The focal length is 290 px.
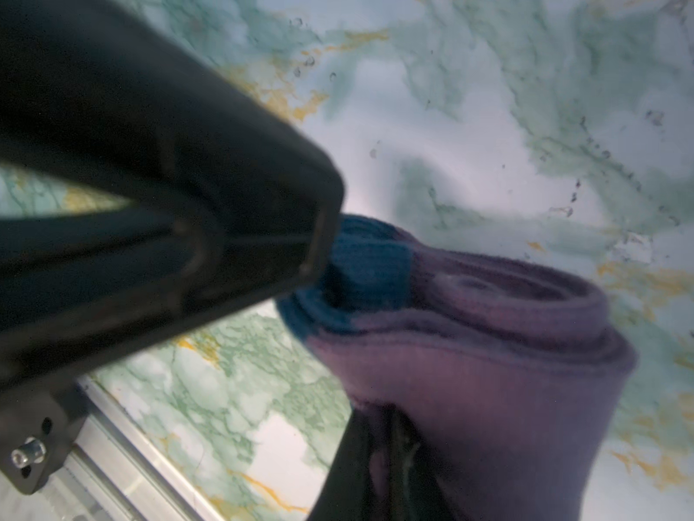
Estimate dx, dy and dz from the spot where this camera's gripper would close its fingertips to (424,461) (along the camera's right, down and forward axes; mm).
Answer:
(9, -4, -27)

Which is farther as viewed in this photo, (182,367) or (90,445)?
(90,445)

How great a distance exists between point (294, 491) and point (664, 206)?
17.7 centimetres

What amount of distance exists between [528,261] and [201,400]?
0.156 meters

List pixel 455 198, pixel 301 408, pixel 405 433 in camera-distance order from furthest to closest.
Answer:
pixel 301 408 > pixel 455 198 > pixel 405 433

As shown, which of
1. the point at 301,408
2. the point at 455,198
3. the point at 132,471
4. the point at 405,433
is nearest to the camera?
the point at 405,433

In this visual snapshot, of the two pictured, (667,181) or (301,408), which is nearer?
(667,181)

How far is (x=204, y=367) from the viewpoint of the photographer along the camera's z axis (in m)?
0.146

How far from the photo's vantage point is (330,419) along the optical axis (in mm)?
128

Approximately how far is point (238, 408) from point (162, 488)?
0.226 ft

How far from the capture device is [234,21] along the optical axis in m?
0.118

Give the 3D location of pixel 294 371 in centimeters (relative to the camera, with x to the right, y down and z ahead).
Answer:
(-2.1, 4.5, 13.0)

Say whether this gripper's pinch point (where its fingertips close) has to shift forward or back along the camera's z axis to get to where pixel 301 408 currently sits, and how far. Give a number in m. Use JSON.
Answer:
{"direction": "forward", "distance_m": 0.037}

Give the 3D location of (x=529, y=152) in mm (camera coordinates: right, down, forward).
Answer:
(61, -33, 90)

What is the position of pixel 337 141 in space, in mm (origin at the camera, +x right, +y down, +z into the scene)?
(-3, -42, 111)

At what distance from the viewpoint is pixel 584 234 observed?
0.287 ft

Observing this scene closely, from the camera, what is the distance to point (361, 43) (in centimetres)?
10.3

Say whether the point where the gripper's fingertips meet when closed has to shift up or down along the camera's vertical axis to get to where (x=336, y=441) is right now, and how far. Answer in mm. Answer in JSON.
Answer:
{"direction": "down", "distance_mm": 25}

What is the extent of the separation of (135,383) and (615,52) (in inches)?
9.27

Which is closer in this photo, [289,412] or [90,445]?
[289,412]

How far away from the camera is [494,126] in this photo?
0.092 metres

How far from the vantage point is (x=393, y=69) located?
10.0 centimetres

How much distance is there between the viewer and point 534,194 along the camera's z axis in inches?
3.58

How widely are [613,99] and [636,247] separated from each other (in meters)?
0.044

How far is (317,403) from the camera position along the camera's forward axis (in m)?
0.129

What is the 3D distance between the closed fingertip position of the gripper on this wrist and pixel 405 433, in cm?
2.3
